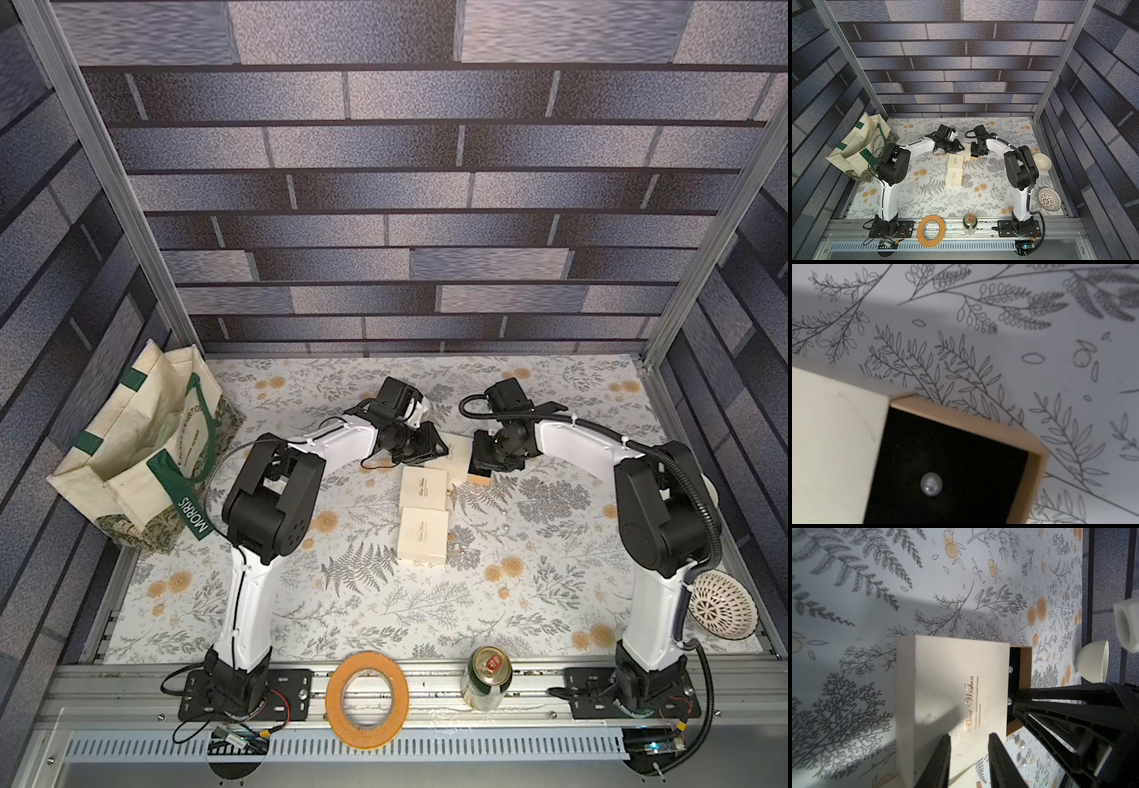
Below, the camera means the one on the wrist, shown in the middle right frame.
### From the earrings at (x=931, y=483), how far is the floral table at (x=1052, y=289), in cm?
7.9

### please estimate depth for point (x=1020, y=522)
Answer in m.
0.084

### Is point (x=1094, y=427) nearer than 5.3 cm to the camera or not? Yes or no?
No

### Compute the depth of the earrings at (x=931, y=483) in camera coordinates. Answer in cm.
8.9

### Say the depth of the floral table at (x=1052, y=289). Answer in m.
0.111

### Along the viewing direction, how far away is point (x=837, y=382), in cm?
8.2

